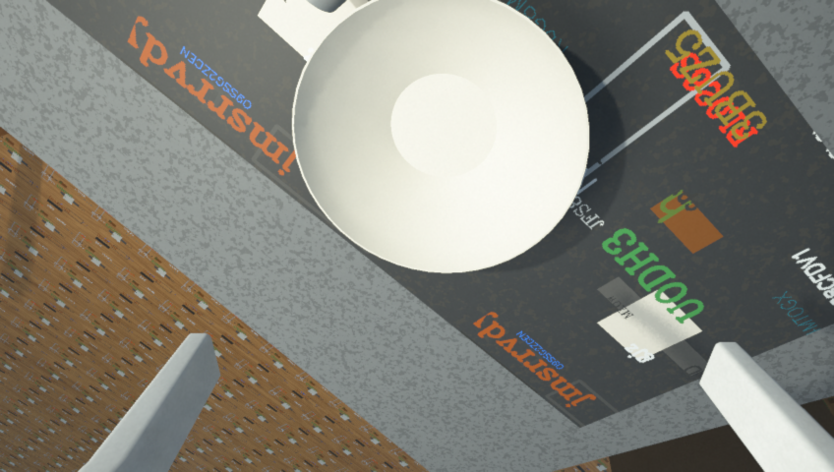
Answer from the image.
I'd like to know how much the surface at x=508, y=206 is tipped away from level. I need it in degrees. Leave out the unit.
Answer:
41
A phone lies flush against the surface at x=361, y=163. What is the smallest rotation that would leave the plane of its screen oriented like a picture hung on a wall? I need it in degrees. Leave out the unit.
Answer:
51
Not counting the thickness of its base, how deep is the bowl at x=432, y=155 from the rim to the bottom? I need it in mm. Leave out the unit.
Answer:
41
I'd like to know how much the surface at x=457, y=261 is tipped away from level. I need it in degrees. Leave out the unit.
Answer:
53
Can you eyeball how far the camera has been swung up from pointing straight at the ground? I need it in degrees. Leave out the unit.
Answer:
35
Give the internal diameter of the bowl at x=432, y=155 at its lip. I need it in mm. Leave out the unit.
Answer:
157
